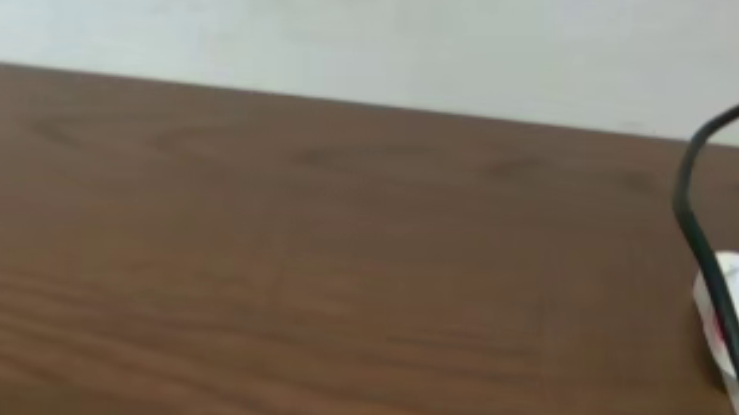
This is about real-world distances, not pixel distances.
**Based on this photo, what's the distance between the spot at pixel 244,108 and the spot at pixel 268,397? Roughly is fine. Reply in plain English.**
Straight-line distance, the spot at pixel 244,108 to the spot at pixel 268,397: 31 centimeters.

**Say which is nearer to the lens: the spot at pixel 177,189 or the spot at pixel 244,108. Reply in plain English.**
Between the spot at pixel 177,189 and the spot at pixel 244,108, the lens is nearest to the spot at pixel 177,189.

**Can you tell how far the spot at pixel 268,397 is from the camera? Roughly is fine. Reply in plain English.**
From the viewpoint of this photo, the spot at pixel 268,397 is 33 centimeters away.

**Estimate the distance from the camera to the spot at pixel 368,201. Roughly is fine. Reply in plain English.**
From where the picture was taken, the spot at pixel 368,201 is about 48 centimeters away.

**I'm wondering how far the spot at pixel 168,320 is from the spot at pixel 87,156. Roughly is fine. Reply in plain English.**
From the spot at pixel 87,156 to the spot at pixel 168,320 it is 19 centimeters.

